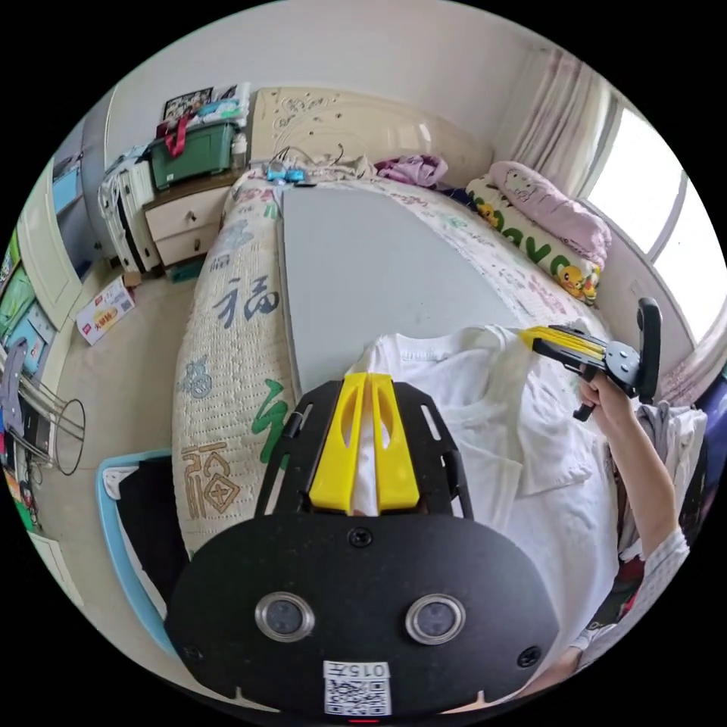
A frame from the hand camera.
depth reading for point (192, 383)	8.6 inches
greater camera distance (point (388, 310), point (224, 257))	point (224, 257)
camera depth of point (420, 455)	2.9 inches
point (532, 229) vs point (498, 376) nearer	point (498, 376)
